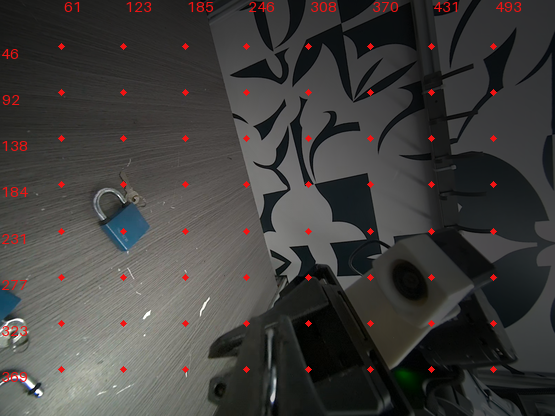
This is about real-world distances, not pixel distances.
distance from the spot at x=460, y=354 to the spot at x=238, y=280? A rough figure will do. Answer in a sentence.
The vector from the spot at x=460, y=354 to the spot at x=238, y=280 has a length of 395 millimetres.
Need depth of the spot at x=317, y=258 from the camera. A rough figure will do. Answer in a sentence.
From where the picture was taken, the spot at x=317, y=258 is about 697 millimetres away.
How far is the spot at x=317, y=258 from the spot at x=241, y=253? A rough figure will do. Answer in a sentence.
The Euclidean distance from the spot at x=317, y=258 to the spot at x=241, y=253 measures 259 millimetres.
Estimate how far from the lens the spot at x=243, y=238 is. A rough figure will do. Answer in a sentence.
In this image, the depth of the spot at x=243, y=238 is roughly 554 millimetres.
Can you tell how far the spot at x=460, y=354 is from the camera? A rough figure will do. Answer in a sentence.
From the viewpoint of this photo, the spot at x=460, y=354 is 181 millimetres away.
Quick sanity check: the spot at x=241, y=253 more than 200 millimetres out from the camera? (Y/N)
Y
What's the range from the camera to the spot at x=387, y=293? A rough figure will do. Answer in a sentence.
Along the camera's viewing axis, the spot at x=387, y=293 is 130 millimetres out.
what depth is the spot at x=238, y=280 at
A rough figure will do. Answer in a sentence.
The z-distance from the camera to the spot at x=238, y=280 is 506 millimetres.
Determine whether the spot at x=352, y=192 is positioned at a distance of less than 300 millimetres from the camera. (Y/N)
N
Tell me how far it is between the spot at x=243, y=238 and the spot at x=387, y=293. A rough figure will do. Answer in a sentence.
As the crow flies, the spot at x=243, y=238 to the spot at x=387, y=293 is 447 millimetres.
